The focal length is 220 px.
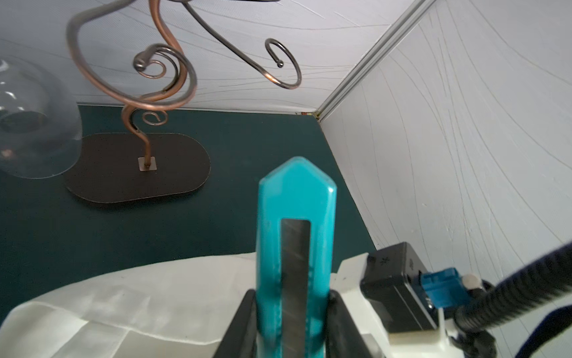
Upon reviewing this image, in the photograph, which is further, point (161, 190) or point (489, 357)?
point (161, 190)

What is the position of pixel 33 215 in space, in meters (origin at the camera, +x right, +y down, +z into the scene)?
(-0.345, 0.047, 0.311)

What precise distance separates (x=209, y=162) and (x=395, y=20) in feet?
1.741

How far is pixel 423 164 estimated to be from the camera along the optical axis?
552 mm

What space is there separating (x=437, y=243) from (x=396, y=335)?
21.50 inches

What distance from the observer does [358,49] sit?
1.866 feet

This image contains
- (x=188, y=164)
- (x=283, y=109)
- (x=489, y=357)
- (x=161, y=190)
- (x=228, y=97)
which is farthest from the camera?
(x=283, y=109)

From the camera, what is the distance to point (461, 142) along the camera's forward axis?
0.486 m

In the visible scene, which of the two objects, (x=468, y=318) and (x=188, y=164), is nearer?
(x=468, y=318)

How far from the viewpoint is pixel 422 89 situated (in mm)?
536

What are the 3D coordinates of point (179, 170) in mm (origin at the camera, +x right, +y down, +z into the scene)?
(-195, -15, 417)

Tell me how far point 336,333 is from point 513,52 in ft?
1.941

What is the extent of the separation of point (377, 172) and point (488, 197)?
0.256m

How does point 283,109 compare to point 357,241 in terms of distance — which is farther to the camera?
point 283,109

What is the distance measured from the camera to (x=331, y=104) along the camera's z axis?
28.55 inches

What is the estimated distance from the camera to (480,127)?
45.7cm

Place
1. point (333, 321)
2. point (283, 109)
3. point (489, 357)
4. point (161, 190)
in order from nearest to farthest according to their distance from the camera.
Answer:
point (333, 321), point (489, 357), point (161, 190), point (283, 109)

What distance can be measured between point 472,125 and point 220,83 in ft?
1.809

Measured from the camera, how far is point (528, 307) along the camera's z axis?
0.244 ft

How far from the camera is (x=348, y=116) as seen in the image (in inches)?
28.03

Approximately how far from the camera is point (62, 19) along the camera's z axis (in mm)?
303

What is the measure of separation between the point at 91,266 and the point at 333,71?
634 millimetres

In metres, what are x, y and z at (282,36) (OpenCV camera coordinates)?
(-0.006, -0.271, 0.453)
